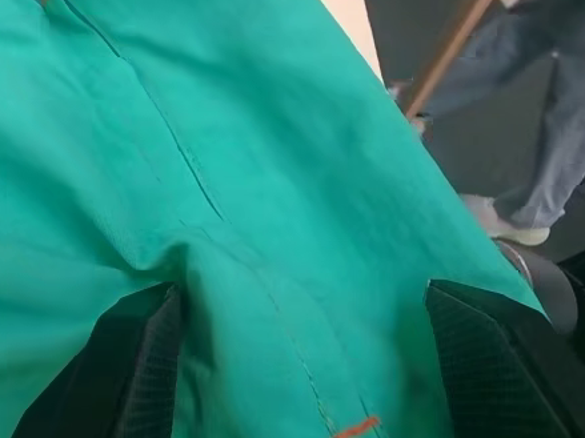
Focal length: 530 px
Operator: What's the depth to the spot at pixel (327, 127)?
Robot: Approximately 0.12 metres.
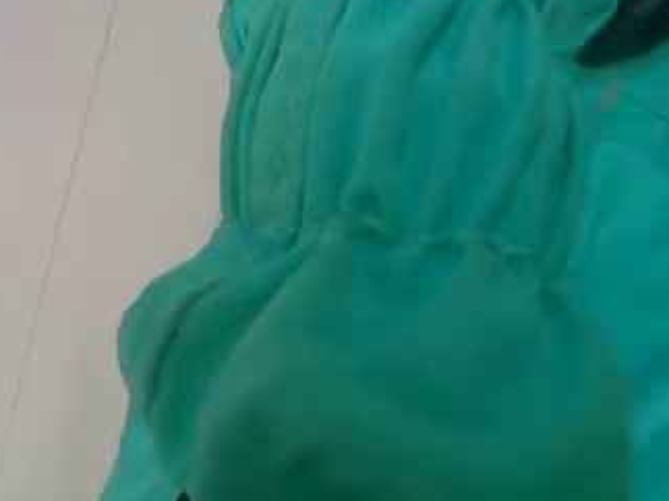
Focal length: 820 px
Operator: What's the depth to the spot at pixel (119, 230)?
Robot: Approximately 0.32 metres.
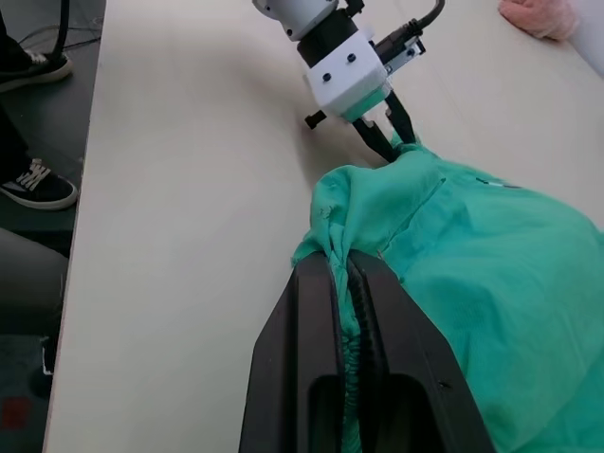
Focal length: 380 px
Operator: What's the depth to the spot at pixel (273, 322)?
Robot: Approximately 0.07 metres.
